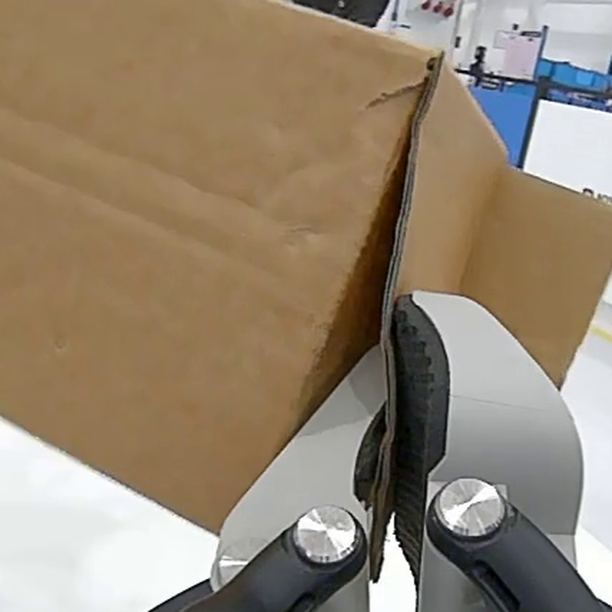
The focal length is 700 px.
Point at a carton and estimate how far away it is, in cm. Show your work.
Position in the image: (136, 205)
Edge pixels: (86, 462), (327, 16)
Apparent size = √((327 − 86)² + (462 − 16)²) = 507 px
Actual size ≈ 8.3 cm
Depth = focal length × actual size / apparent size = 700 × 8.3 / 507 = 11.5 cm
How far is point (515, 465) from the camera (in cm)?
9.4
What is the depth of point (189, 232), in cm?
11.3
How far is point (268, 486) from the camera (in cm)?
9.7
